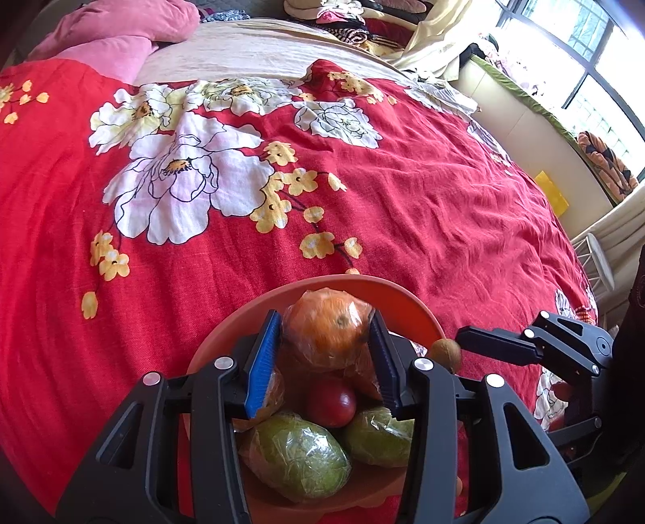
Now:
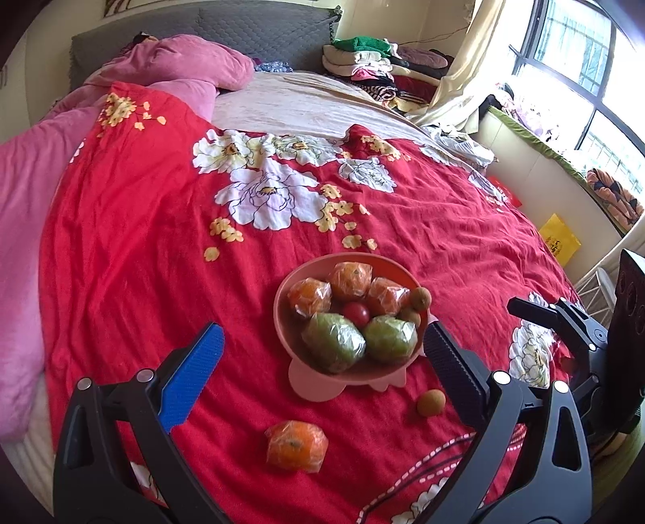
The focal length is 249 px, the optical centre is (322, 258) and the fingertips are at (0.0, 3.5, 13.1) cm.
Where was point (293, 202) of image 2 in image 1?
[216, 179]
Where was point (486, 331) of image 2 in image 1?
[518, 371]
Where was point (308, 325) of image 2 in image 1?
[248, 446]
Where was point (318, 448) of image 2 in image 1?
out of view
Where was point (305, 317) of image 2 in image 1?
[238, 431]
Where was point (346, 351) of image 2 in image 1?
[319, 493]
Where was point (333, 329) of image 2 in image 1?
[292, 470]
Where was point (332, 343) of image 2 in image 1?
[295, 488]
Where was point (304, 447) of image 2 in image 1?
out of view
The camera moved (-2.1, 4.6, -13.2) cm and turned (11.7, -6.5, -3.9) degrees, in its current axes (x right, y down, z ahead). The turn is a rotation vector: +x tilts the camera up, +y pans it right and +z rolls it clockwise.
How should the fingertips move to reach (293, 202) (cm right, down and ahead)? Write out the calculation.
Same point in image 1: (216, 179)
Lens distortion: too large to triangulate
Depth by eye: about 32.4 cm
Right of the camera = (x - centre x) * depth / focal length = (293 - 322) * 32.4 / 249 = -3.8 cm
Down from the camera = (y - centre y) * depth / focal length = (202 - 258) * 32.4 / 249 = -7.3 cm
Offset = (right, down, depth) - fingertips = (-3.8, -7.3, 32.4) - (0.0, 3.5, 13.1) = (-3.8, -10.8, 19.3) cm
Between the fingers? no
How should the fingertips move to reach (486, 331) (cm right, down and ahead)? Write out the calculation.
Same point in image 1: (518, 371)
Lens distortion: too large to triangulate
Depth by eye: about 23.2 cm
Right of the camera: about 19.0 cm
Down from the camera: about 8.4 cm
Offset = (right, down, depth) - fingertips = (19.0, 8.4, 23.2) - (0.0, 3.5, 13.1) = (19.0, 4.9, 10.1) cm
Between the fingers? no
